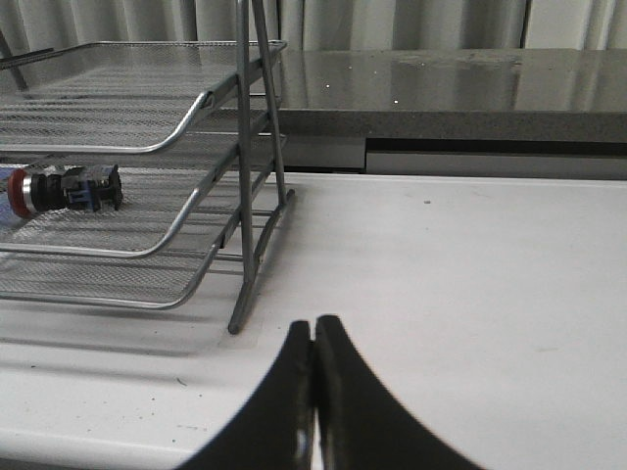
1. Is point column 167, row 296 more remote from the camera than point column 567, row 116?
no
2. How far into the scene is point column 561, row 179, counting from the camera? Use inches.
around 26.4 inches
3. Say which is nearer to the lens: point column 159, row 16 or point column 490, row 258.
point column 490, row 258
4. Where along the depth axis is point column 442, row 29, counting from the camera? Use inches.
around 48.2 inches
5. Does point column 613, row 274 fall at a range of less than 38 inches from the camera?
yes
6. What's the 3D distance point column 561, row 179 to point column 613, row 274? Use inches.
around 9.4 inches
